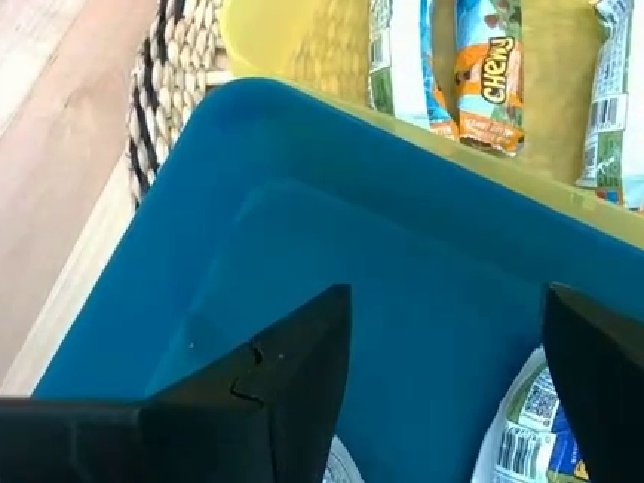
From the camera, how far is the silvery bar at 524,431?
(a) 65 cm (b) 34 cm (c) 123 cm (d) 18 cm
d
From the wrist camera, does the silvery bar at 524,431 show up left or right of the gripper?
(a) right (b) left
a
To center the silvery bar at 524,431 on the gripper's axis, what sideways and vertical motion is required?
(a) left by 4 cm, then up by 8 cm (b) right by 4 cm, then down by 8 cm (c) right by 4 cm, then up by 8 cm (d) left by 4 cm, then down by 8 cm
b
